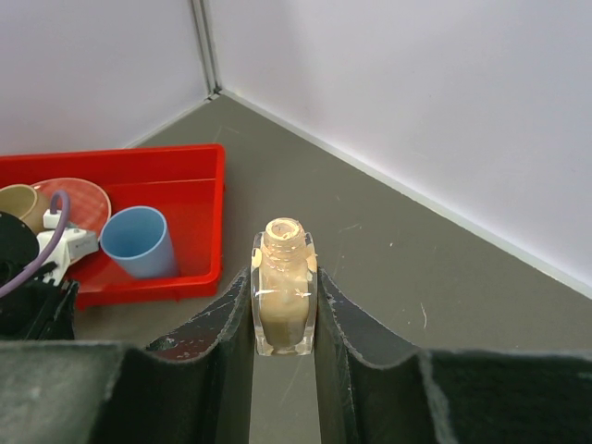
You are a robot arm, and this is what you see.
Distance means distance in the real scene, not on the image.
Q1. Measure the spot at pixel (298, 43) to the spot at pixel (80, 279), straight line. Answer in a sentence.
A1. The Euclidean distance from the spot at pixel (298, 43) to the spot at pixel (80, 279) measures 0.580 metres.

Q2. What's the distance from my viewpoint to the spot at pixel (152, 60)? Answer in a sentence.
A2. The scene depth at the spot at pixel (152, 60) is 0.798 metres.

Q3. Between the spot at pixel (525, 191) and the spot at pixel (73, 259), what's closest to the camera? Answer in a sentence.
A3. The nearer to the camera, of the spot at pixel (525, 191) and the spot at pixel (73, 259), is the spot at pixel (73, 259).

